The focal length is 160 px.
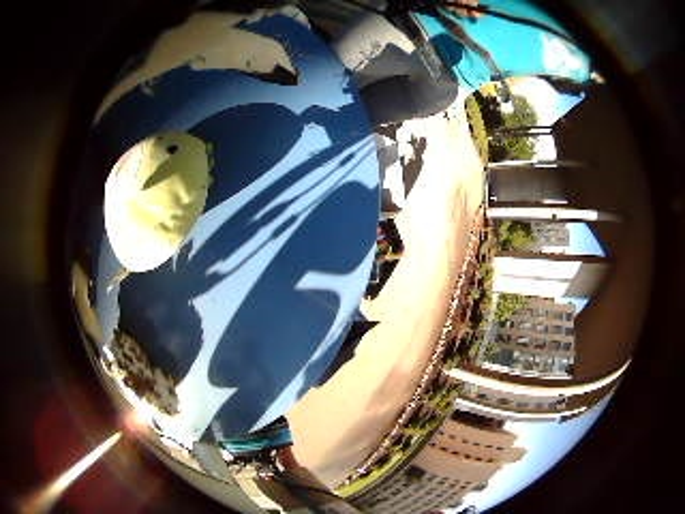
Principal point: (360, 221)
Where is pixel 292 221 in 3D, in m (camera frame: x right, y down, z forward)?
(-0.103, -0.024, 0.238)

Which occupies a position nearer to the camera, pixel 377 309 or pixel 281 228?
pixel 281 228

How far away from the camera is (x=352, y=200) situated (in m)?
0.320

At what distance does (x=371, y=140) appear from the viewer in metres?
0.351

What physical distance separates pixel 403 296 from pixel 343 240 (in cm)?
196.9

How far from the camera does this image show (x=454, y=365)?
3354 millimetres

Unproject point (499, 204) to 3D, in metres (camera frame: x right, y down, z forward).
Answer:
(6.983, -1.614, 6.261)

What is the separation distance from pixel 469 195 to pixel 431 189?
10.097 ft

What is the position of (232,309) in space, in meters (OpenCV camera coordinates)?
(-0.176, 0.101, 0.175)

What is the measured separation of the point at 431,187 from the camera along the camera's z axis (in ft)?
8.278

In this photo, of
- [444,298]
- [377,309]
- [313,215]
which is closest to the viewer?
[313,215]

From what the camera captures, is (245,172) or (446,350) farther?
(446,350)

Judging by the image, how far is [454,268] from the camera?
11.809ft

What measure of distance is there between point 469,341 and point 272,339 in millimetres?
6310

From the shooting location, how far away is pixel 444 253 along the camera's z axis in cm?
298.6

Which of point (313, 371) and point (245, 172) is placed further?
point (313, 371)

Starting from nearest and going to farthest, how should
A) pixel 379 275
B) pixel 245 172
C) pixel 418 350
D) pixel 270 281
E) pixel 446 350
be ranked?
pixel 245 172
pixel 270 281
pixel 379 275
pixel 418 350
pixel 446 350

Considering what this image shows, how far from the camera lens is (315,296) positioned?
0.892 ft

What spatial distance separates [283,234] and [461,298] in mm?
5057

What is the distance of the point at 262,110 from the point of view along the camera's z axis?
181mm

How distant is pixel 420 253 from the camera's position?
7.516 ft

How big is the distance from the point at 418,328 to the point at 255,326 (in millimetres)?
2897

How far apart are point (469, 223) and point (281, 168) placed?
18.598 feet
